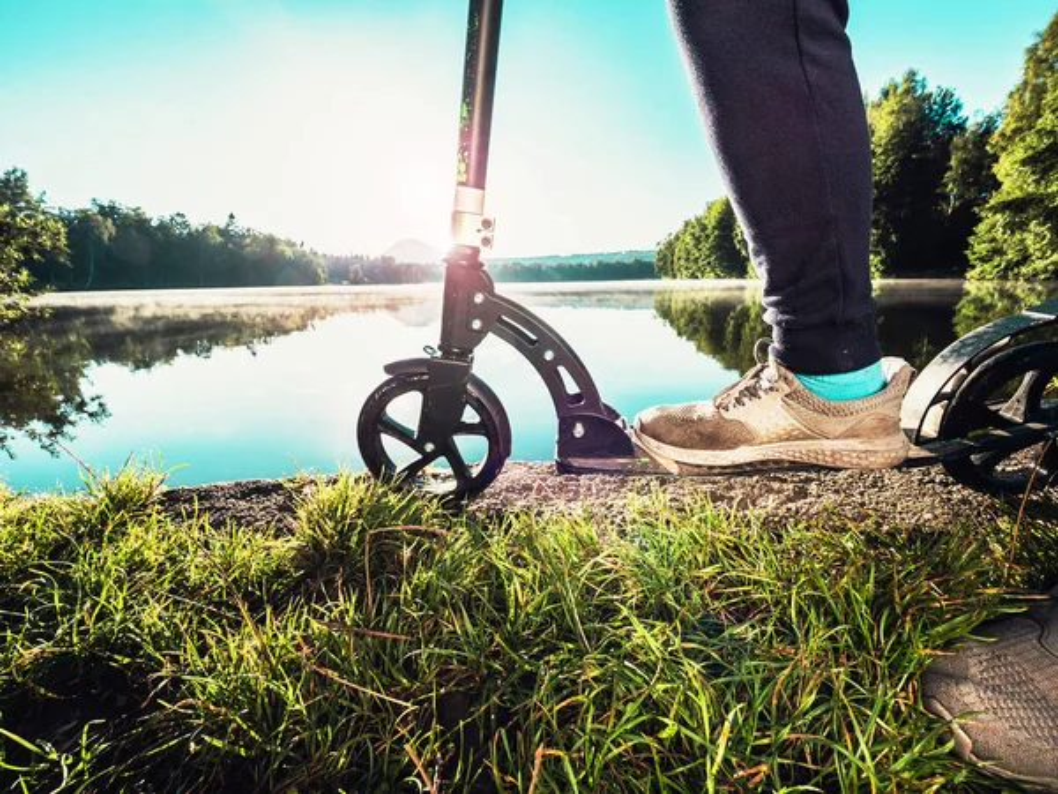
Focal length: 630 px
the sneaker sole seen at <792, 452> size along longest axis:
288 mm.
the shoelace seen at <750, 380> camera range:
716 mm.
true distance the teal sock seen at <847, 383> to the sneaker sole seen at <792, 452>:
91 mm.
